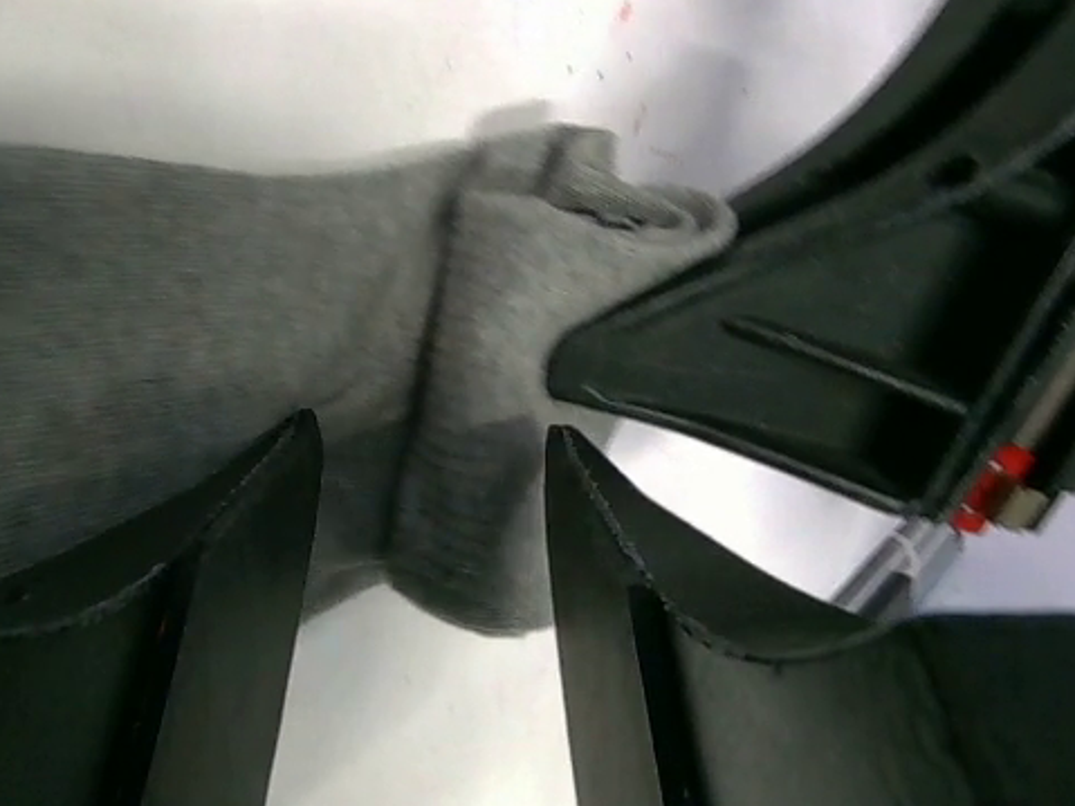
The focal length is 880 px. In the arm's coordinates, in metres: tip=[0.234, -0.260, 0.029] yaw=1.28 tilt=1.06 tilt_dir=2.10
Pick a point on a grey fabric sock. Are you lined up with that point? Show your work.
Grey fabric sock: pixel (12, 342)
Going straight down, the gripper lands at: (353, 420)
Gap right in the image ≈ -0.057 m
Gap up in the image ≈ 0.023 m
Image right, in the arm's axes = (cos(yaw), sin(yaw)) = (cos(1.28), sin(1.28)) = (0.287, 0.958)
Image up, in the arm's axes = (-sin(yaw), cos(yaw)) = (-0.958, 0.287)
Move = gap right × image right + gap up × image up = -0.057 × (0.287, 0.958) + 0.023 × (-0.958, 0.287) = (-0.038, -0.048) m
Target = tip + move = (0.234, -0.260) + (-0.038, -0.048) = (0.196, -0.308) m
Length of the move = √((-0.038)² + (-0.048)²) = 0.061 m
Lined up (within 0.02 m)? 0.061 ≥ 0.02, so no
